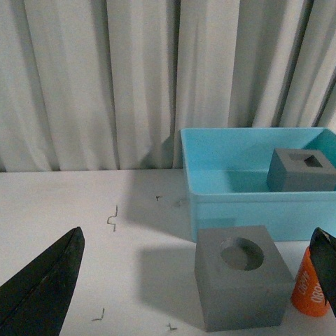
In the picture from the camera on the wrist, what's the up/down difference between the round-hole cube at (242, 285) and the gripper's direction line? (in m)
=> down 0.175
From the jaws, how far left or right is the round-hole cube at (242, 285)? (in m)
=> right 0.070
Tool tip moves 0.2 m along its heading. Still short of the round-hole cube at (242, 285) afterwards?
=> no
